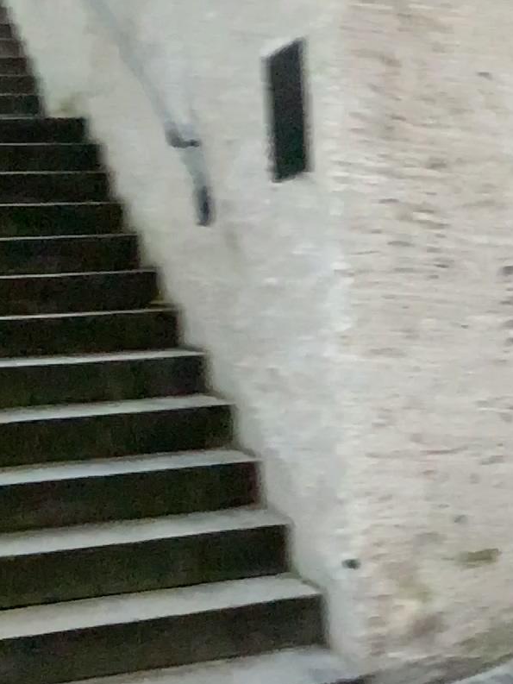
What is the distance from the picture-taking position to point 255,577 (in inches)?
167

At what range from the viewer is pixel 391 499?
380cm

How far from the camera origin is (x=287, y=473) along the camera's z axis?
14.7 ft

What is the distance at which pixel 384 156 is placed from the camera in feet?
12.7

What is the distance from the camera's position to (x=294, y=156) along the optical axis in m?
4.24

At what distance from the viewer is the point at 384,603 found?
378 centimetres

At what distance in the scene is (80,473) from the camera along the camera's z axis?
464 cm

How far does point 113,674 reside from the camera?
12.4 ft
